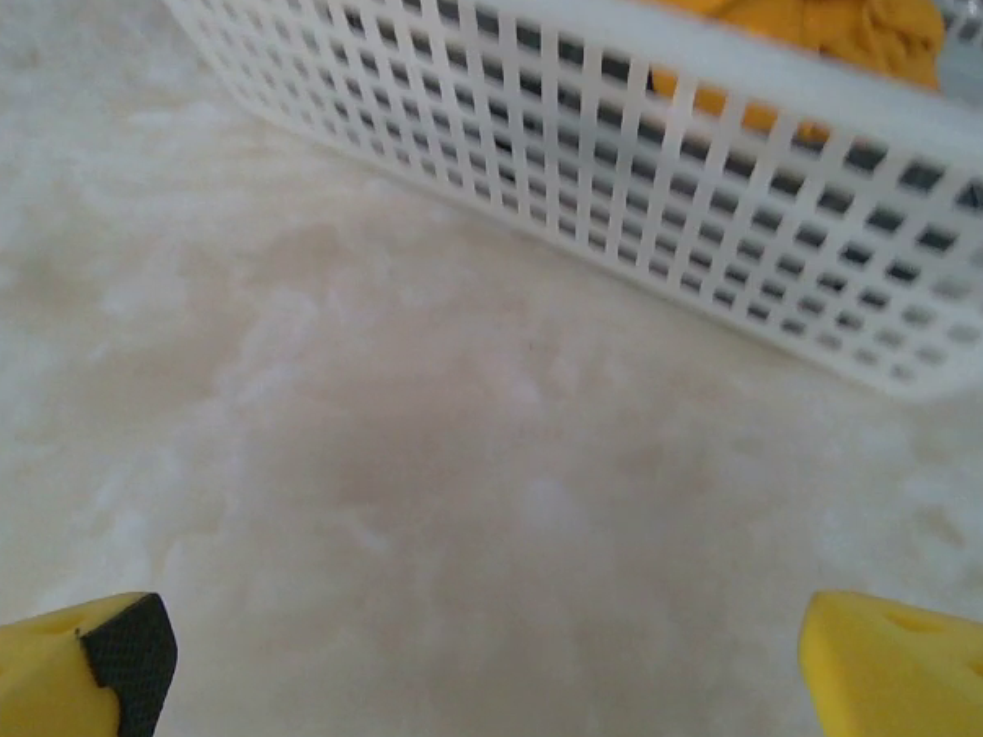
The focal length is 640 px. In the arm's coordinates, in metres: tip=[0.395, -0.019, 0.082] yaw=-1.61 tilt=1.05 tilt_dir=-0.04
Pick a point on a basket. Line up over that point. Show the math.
Basket: pixel (843, 87)
Going straight down, the gripper lands at: (485, 699)
Error right in the image ≈ 0.059 m
Error up in the image ≈ 0.075 m
Image right, in the arm's axes = (cos(yaw), sin(yaw)) = (cos(-1.61), sin(-1.61)) = (-0.039, -0.999)
Image up, in the arm's axes = (-sin(yaw), cos(yaw)) = (0.999, -0.039)
Move = error right × image right + error up × image up = 0.059 × (-0.039, -0.999) + 0.075 × (0.999, -0.039) = (0.073, -0.062) m
Goal = tip + move = (0.395, -0.019) + (0.073, -0.062) = (0.468, -0.081) m
Length of the move = √(0.073² + (-0.062)²) = 0.096 m
Lined up already (within 0.02 m)? 0.096 ≥ 0.02, so no
